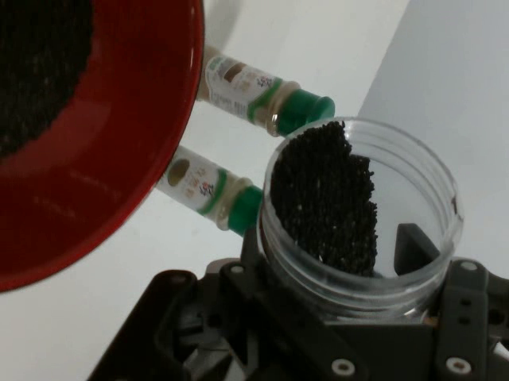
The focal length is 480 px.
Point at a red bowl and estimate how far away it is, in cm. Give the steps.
Position in the image: (73, 184)
Endpoints: (56, 119), (157, 177)
Size in the image = sqrt((157 - 56)^2 + (177 - 119)^2) = 116 px
Physical size: about 5.6 cm
Distance from the camera = focal length * physical size / size in the image = 480 * 5.6 / 116 = 23.2 cm
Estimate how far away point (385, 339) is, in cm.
11.1
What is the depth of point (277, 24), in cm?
41.6
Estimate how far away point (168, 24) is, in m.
0.219
